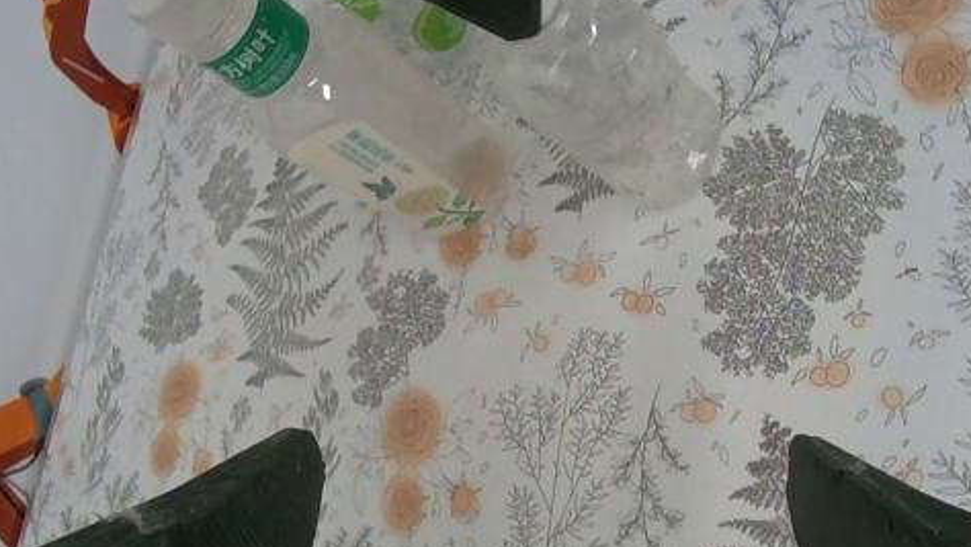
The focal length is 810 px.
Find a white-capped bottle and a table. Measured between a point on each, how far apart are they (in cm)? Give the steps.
White-capped bottle: pixel (287, 60), depth ≈ 31.7 cm
Table: pixel (961, 265), depth ≈ 33.0 cm
Difference across the image ≈ 28.6 cm
Depth difference = 33.0 − 31.7 = 1.3 cm
Total distance = √(difference across the image² + depth difference²) = √(28.6² + 1.3²) = 28.6 cm
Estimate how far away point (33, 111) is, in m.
0.60
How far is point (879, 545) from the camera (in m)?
0.11
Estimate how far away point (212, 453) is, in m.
0.51
